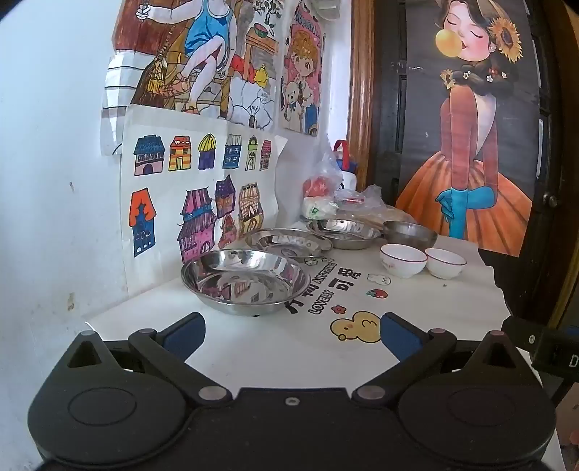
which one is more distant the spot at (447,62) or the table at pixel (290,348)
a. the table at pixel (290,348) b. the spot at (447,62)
b.

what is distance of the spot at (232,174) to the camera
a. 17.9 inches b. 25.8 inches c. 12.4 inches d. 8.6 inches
a.

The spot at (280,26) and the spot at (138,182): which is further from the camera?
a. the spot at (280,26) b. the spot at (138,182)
a.

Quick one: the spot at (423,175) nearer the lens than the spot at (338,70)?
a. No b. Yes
a.

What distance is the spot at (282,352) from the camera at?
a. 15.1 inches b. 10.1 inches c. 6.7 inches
b.

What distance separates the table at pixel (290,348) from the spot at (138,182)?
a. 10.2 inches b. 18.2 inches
a.

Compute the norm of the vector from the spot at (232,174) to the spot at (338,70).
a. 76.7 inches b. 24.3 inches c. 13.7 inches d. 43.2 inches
b.

